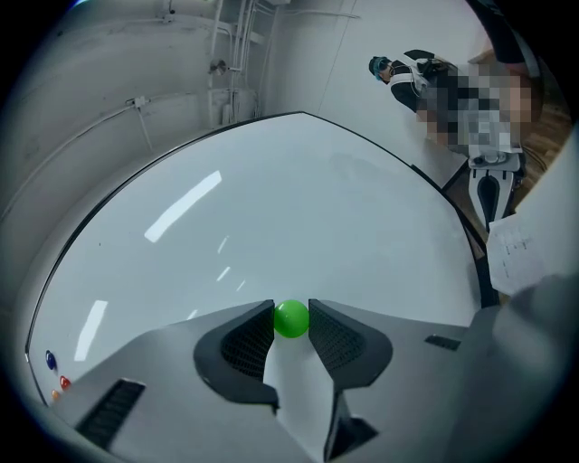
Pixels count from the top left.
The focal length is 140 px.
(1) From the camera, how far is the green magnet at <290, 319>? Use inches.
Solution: Around 4.1 in.
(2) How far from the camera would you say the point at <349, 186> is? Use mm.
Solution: Estimated at 231 mm.
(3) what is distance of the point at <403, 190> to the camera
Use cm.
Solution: It's about 29.7 cm away.
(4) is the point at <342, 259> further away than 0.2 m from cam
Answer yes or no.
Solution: No.
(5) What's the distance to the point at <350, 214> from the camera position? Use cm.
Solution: 18.9 cm, roughly.
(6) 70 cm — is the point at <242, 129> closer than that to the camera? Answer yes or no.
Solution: Yes.
